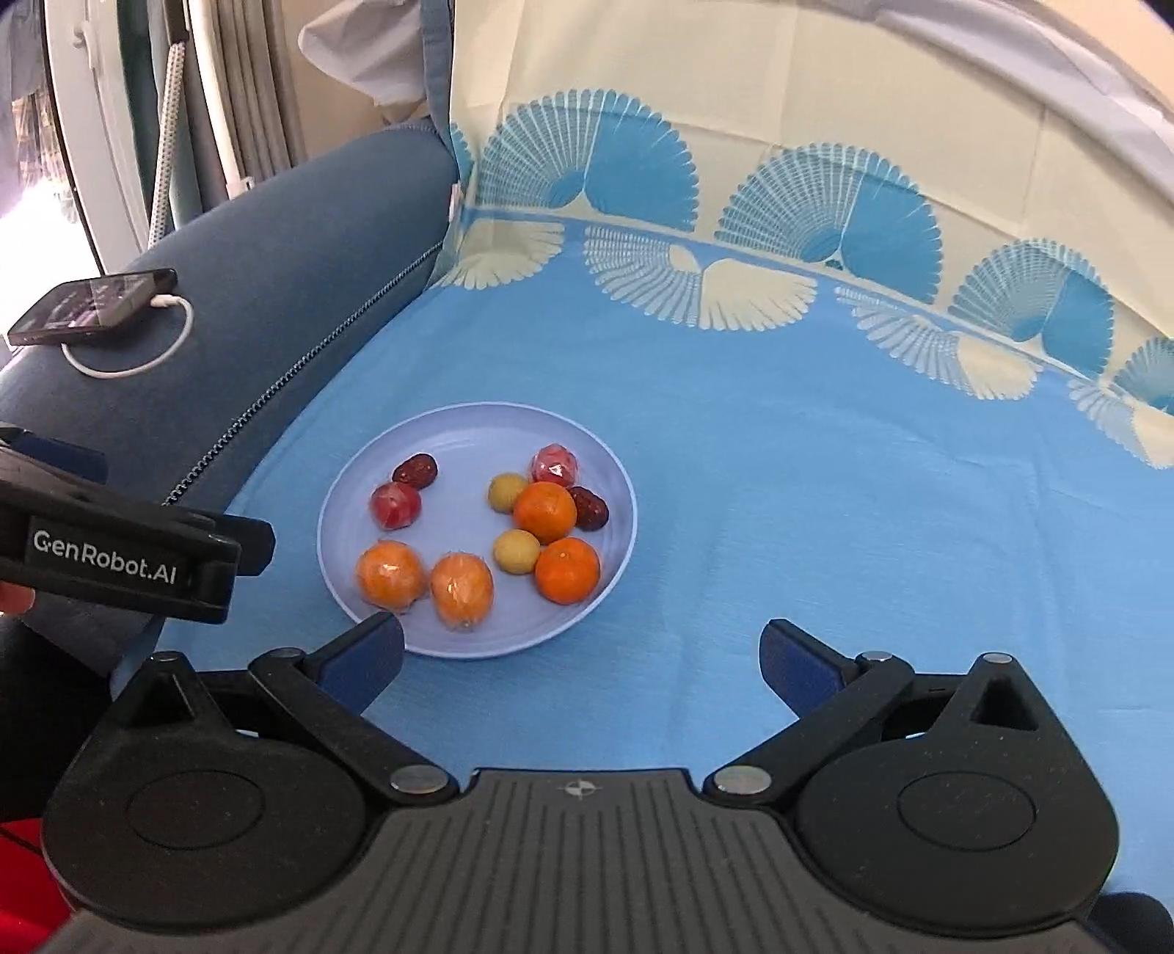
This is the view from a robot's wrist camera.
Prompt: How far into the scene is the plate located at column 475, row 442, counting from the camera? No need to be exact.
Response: 39 centimeters

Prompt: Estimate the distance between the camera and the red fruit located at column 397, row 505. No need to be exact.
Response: 33 centimeters

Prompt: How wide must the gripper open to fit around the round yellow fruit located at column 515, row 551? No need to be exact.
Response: 3 centimeters

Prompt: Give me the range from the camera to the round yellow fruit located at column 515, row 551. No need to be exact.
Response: 32 centimeters

